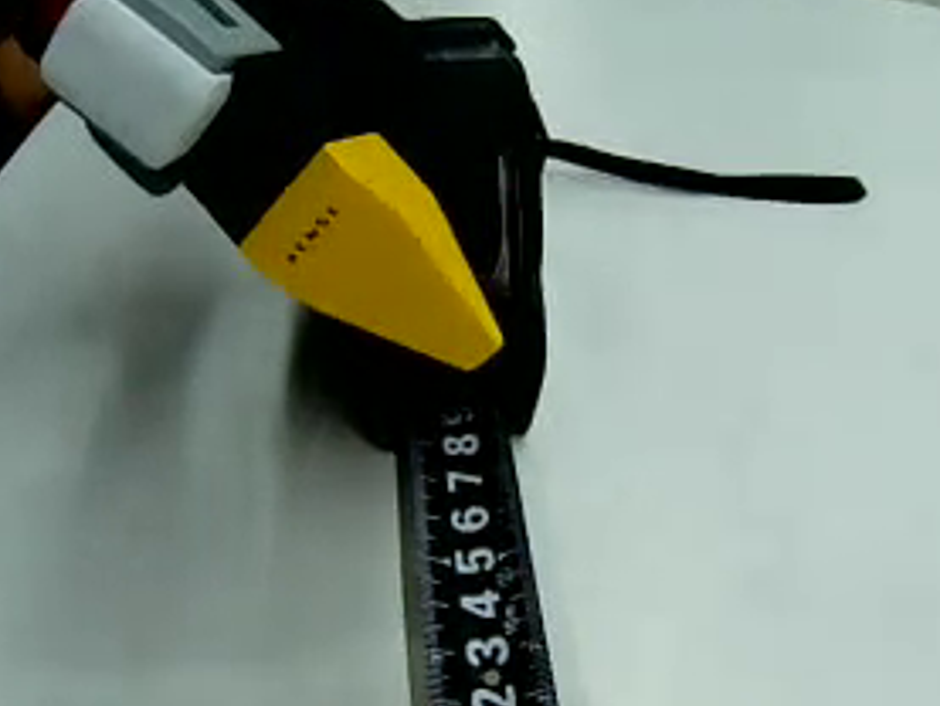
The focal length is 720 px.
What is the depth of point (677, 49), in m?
0.360
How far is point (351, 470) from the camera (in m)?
0.176
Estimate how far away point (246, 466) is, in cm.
17.5
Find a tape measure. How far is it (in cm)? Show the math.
Location: (470, 558)
Edge pixels: (417, 629), (537, 606)
Size in the image = sqrt((537 - 417)**2 + (629 - 606)**2) = 122 px
Actual size ~ 2.3 cm
Distance = focal length * actual size / size in the image = 720 * 2.3 / 122 = 13.6 cm
